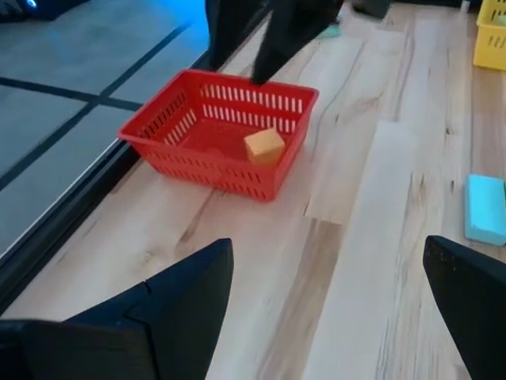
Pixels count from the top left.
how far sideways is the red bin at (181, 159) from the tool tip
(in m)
0.110 m left or so.
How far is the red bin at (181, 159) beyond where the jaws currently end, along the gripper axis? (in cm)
19.1 cm from the fingertips.
